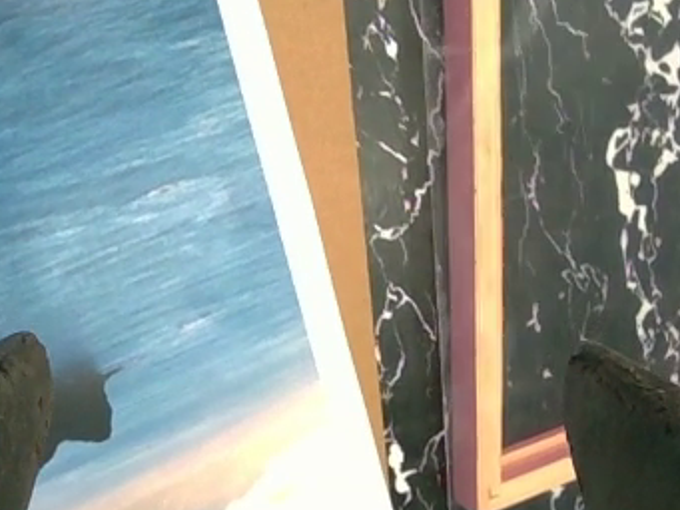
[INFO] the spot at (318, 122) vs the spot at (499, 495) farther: the spot at (499, 495)
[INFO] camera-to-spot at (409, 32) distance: 37 cm
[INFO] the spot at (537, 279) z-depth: 44 cm
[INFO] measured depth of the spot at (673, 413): 11 cm
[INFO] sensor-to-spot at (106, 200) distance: 32 cm
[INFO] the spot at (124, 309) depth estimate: 33 cm
